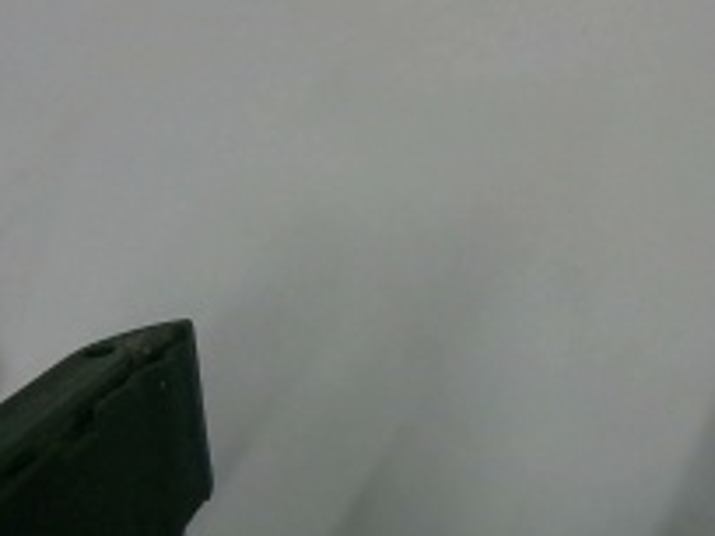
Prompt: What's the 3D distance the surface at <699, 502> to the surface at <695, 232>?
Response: 0.057 meters

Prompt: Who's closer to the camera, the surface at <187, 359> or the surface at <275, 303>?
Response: The surface at <187, 359>

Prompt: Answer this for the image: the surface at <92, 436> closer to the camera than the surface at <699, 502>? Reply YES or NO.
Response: YES

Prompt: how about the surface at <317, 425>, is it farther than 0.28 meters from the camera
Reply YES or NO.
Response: NO

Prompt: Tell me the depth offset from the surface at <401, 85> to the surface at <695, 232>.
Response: -0.024 meters

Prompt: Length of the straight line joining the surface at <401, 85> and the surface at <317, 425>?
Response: 0.079 meters

